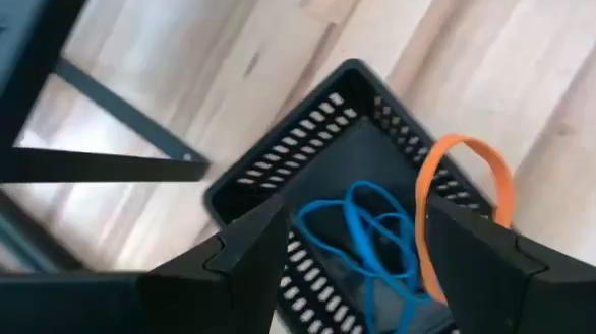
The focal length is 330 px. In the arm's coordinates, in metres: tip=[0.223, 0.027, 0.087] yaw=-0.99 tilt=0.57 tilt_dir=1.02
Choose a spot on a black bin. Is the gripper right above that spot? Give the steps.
Black bin: at (349, 137)
Going straight down, the gripper lands at: (386, 209)
Error right in the image ≈ -0.022 m
Error up in the image ≈ 0.045 m
Image right, in the arm's axes = (cos(yaw), sin(yaw)) = (cos(-0.99), sin(-0.99)) = (0.549, -0.836)
Image up, in the arm's axes = (-sin(yaw), cos(yaw)) = (0.836, 0.549)
Move = error right × image right + error up × image up = -0.022 × (0.549, -0.836) + 0.045 × (0.836, 0.549) = (0.026, 0.043) m
New position = tip + move = (0.223, 0.027) + (0.026, 0.043) = (0.249, 0.070) m
Length of the move = √(0.026² + 0.043²) = 0.050 m
Lined up (within 0.02 m)? 0.050 ≥ 0.02, so no
